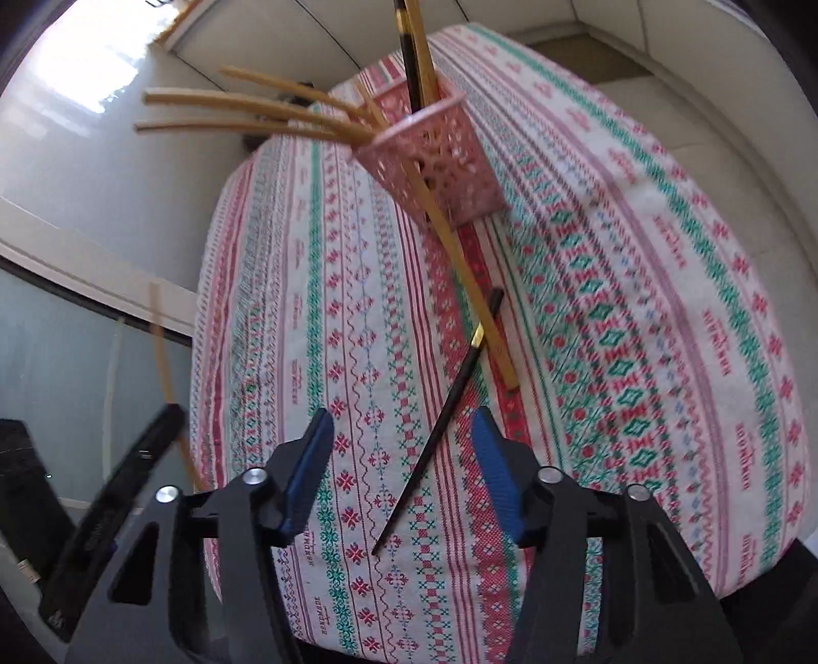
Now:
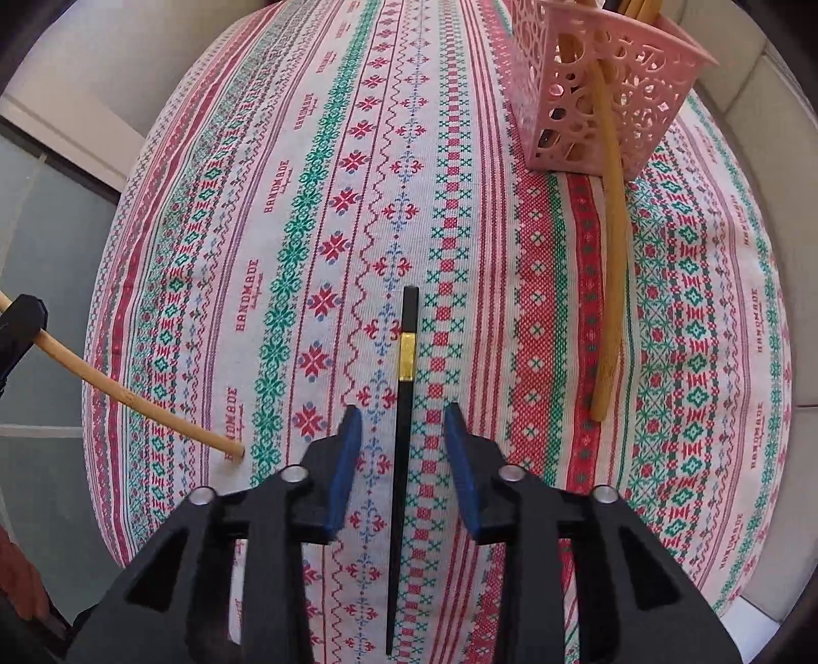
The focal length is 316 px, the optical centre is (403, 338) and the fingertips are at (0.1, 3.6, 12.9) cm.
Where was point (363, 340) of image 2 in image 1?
[360, 386]
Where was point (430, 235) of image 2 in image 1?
[382, 312]
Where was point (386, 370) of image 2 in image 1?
[375, 399]
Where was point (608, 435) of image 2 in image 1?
[529, 396]
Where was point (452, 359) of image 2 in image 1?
[409, 381]
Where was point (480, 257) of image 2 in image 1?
[411, 313]
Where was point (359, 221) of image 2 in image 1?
[344, 319]
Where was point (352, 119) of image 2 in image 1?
[326, 251]
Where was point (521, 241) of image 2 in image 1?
[433, 292]
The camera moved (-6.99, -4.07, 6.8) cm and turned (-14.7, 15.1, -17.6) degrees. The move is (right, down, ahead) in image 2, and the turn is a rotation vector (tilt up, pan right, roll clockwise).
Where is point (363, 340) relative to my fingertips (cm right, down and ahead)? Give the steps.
Match in image 1: (360, 386)
Lens distortion: small
Corrected for the turn = (360, 386) rotated by (14.7, -15.1, 17.6) degrees = (270, 276)
Disparity in x = 270 - 363 = -93 px
Pixels from centre = 270 - 403 = -133 px
Depth = (focal length * move right - pixels from centre * move ahead) / disparity = (316 * (-6.99) - (-133) * 6.8) / (-93) = (-2208.84 - (-904.4)) / (-93) = -1304.44 / (-93) = 14.0 cm
Right of the camera = (x - centre x) * depth / focal length = (363 - 403) * 14.0 / 316 = -1.8 cm
Down from the camera = (y - centre y) * depth / focal length = (340 - 338) * 14.0 / 316 = 0.1 cm
From the fingertips = (right, down, depth) - fingertips = (-1.8, 0.1, 14.0) - (0.1, 3.6, 12.9) = (-1.9, -3.5, 1.1) cm
Between the fingers? no
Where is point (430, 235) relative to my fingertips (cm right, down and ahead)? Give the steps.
Match in image 1: (382, 312)
Lens distortion: small
Corrected for the turn = (382, 312) rotated by (14.7, -15.1, 17.6) degrees = (315, 204)
Disparity in x = 315 - 430 = -115 px
Pixels from centre = 315 - 403 = -88 px
Depth = (focal length * move right - pixels from centre * move ahead) / disparity = (316 * (-6.99) - (-88) * 6.8) / (-115) = (-2208.84 - (-598.4)) / (-115) = -1610.44 / (-115) = 14.0 cm
Right of the camera ~ 1.2 cm
Down from the camera ~ -4.8 cm
From the fingertips = (right, down, depth) - fingertips = (1.2, -4.8, 14.0) - (0.1, 3.6, 12.9) = (1.1, -8.4, 1.1) cm
Between the fingers? no
